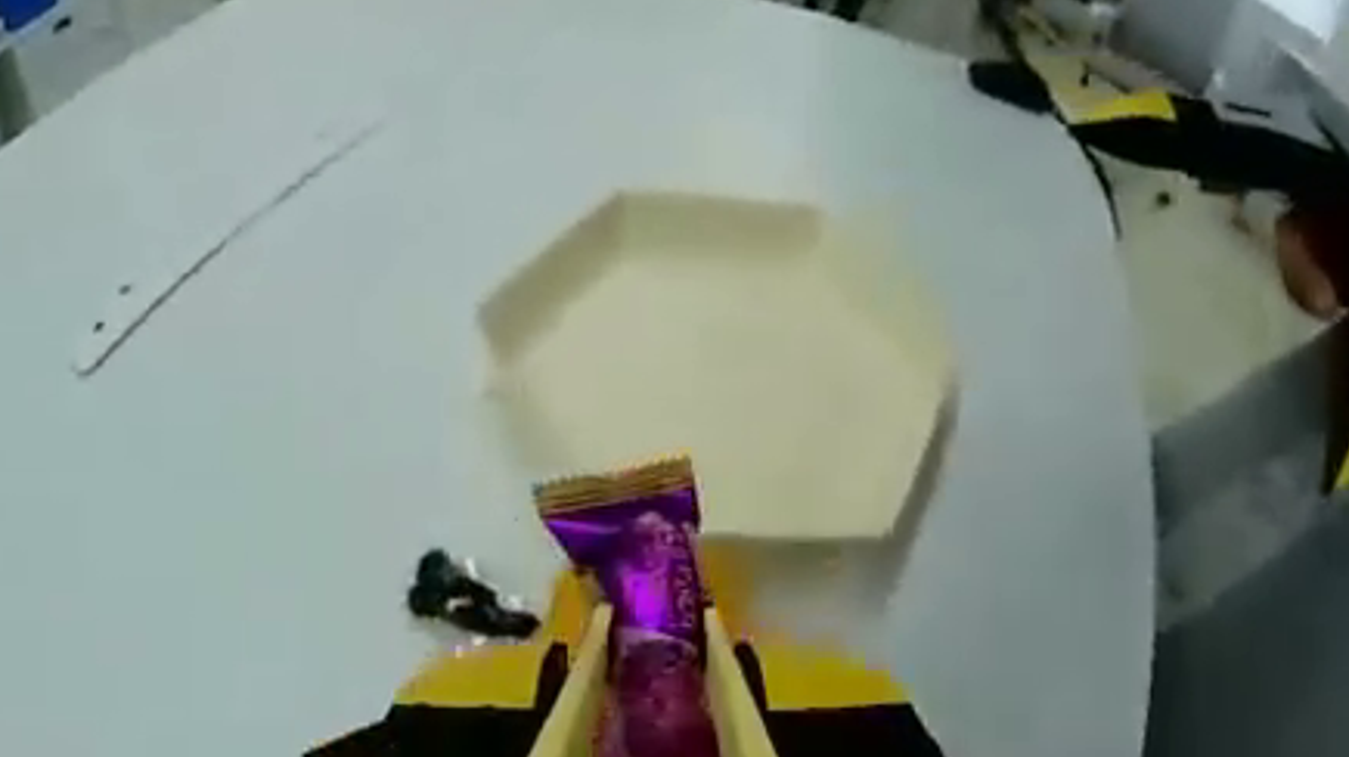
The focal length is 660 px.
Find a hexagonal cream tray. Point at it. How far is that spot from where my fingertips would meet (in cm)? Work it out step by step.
Where the fingertips would meet: pixel (630, 615), depth ≈ 12.4 cm
Hexagonal cream tray: pixel (733, 333), depth ≈ 32.5 cm
Forward = object depth − fingertip depth = 32.5 − 12.4 = 20.1 cm
Right of the fingertips ≈ 4.8 cm
Down from the fingertips ≈ -6.5 cm
Straight-line distance = √(forward² + right² + down²) = √(20.1² + 4.8² + (-6.5)²) = 21.7 cm
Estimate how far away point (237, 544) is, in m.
0.24
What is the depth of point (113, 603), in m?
0.21
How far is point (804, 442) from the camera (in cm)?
28.2
